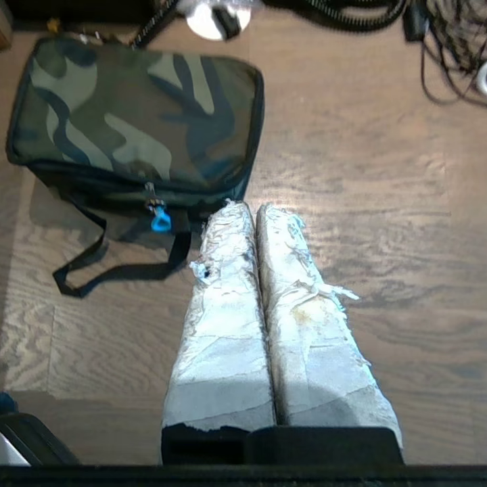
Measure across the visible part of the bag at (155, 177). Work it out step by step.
True size: about 30.3 cm
Opposite edges: (9, 159), (245, 189)
Size in pixels = sqrt((245 - 9)^2 + (189 - 159)^2) = 238 px
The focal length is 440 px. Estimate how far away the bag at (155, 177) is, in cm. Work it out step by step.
Distance = focal length * true size / size in pixels = 440 * 30.3 / 238 = 56.0 cm
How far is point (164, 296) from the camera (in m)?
0.669
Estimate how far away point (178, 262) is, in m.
0.657
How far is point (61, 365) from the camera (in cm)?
64.9
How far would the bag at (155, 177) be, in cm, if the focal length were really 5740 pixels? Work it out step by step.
Distance = focal length * true size / size in pixels = 5740 * 30.3 / 238 = 730.8 cm
